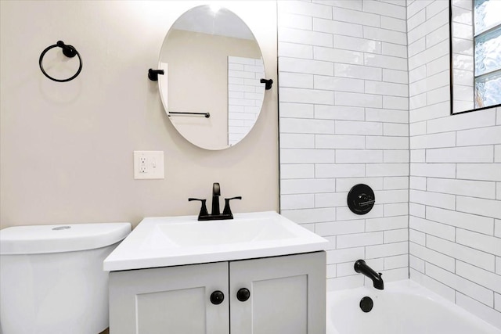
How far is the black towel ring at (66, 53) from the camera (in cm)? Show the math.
Edges: (38, 61), (82, 61)
Real size ≈ 19.5 cm
Size in the image = 82 - 38 = 44 px
Focal length ≈ 250 px
Distance = focal length × real size / size in the image = 250 × 19.5 / 44 = 110.8 cm
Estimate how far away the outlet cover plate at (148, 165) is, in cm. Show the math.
Edges: (133, 165), (164, 165)
Real size ≈ 14.7 cm
Size in the image = 164 - 133 = 31 px
Distance = focal length × real size / size in the image = 250 × 14.7 / 31 = 118.5 cm
